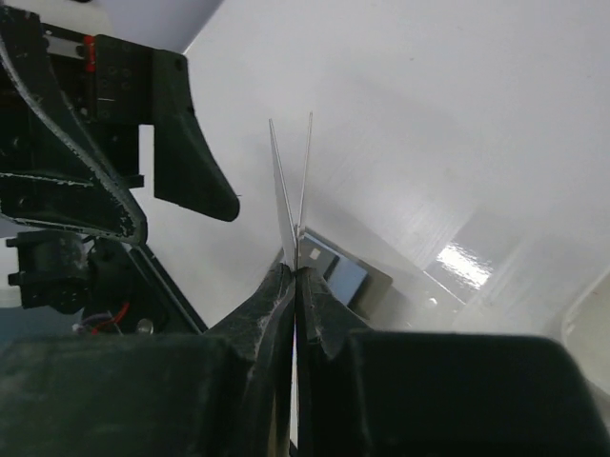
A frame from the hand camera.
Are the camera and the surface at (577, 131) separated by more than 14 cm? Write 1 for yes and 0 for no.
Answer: 1
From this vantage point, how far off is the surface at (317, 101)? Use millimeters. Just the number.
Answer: 478
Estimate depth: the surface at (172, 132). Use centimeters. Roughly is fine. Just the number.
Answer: 24
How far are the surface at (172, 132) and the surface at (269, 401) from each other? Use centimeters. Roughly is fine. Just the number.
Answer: 22
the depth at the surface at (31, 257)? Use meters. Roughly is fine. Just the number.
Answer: 0.40
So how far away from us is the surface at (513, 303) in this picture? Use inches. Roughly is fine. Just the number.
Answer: 13
